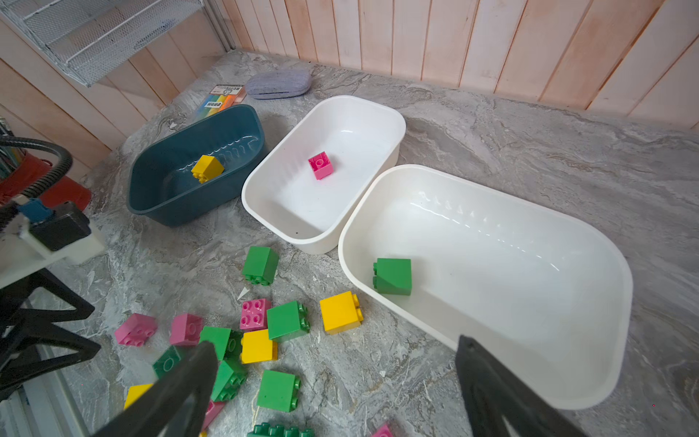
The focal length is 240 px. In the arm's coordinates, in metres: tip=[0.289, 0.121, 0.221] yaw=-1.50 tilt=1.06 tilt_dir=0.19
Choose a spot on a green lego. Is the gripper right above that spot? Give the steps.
Green lego: pixel (287, 323)
Going straight down, the gripper lands at: (370, 373)
Offset right in the picture ≈ -0.088 m
Offset up in the picture ≈ 0.046 m
Picture right, in the arm's axes = (cos(yaw), sin(yaw)) = (cos(-1.50), sin(-1.50)) = (0.071, -0.997)
Picture up, in the arm's axes = (-sin(yaw), cos(yaw)) = (0.997, 0.071)
Move = offset right * picture right + offset up * picture up = -0.088 * (0.071, -0.997) + 0.046 * (0.997, 0.071) = (0.040, 0.091) m
Target = tip + move = (0.289, 0.121) + (0.040, 0.091) = (0.329, 0.212) m
Length of the move = sqrt(0.040^2 + 0.091^2) = 0.099 m
Lined up (within 0.02 m)? 0.099 >= 0.02, so no
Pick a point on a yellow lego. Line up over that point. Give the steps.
Yellow lego: pixel (340, 311)
Going straight down, the gripper lands at: (370, 373)
Offset right in the picture ≈ -0.025 m
Offset up in the picture ≈ 0.054 m
Picture right, in the arm's axes = (cos(yaw), sin(yaw)) = (cos(-1.50), sin(-1.50)) = (0.071, -0.997)
Picture up, in the arm's axes = (-sin(yaw), cos(yaw)) = (0.997, 0.071)
Move = offset right * picture right + offset up * picture up = -0.025 * (0.071, -0.997) + 0.054 * (0.997, 0.071) = (0.052, 0.029) m
Target = tip + move = (0.289, 0.121) + (0.052, 0.029) = (0.341, 0.150) m
Length of the move = sqrt(0.052^2 + 0.029^2) = 0.060 m
Already lined up (within 0.02 m)? 0.060 >= 0.02, so no
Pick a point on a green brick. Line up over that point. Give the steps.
Green brick: pixel (263, 258)
Going straight down, the gripper lands at: (370, 373)
Offset right in the picture ≈ -0.129 m
Offset up in the picture ≈ 0.124 m
Picture right, in the arm's axes = (cos(yaw), sin(yaw)) = (cos(-1.50), sin(-1.50)) = (0.071, -0.997)
Picture up, in the arm's axes = (-sin(yaw), cos(yaw)) = (0.997, 0.071)
Move = offset right * picture right + offset up * picture up = -0.129 * (0.071, -0.997) + 0.124 * (0.997, 0.071) = (0.114, 0.137) m
Target = tip + move = (0.289, 0.121) + (0.114, 0.137) = (0.403, 0.258) m
Length of the move = sqrt(0.114^2 + 0.137^2) = 0.178 m
Already lined up (within 0.02 m)? 0.178 >= 0.02, so no
